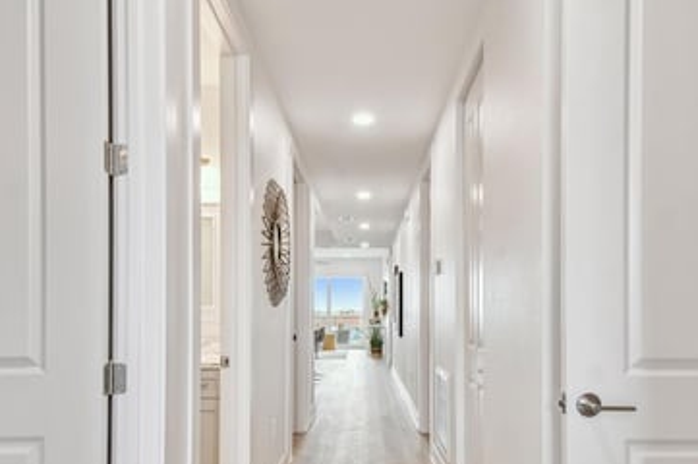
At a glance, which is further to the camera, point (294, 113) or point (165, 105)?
point (294, 113)

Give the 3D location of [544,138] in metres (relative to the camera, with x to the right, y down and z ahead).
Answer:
(0.57, -0.27, 1.88)

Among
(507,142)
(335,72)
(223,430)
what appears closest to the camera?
(507,142)

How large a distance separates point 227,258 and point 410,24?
4.60 feet

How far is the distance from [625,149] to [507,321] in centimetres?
87

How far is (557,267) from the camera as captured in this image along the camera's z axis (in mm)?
1814

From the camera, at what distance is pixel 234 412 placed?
116 inches

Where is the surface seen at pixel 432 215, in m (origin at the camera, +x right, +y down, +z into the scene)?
(0.68, -0.12, 5.20)

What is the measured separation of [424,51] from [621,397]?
2.31 metres

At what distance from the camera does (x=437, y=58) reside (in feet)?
11.4

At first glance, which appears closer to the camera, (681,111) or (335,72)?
(681,111)

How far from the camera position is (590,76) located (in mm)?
1631

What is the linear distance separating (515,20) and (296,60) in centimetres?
155

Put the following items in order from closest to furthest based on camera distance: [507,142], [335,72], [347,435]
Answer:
[507,142]
[335,72]
[347,435]

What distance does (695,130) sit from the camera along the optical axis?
1596 millimetres

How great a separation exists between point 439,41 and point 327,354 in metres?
12.5

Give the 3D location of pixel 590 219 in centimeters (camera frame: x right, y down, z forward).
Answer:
(61, -3, 159)

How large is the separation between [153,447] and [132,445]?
54 millimetres

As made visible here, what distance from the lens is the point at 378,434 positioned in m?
5.76

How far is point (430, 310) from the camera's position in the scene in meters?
5.56

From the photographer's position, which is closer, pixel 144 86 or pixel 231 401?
pixel 144 86

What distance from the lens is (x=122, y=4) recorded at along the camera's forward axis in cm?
174

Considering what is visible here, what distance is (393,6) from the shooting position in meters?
2.92
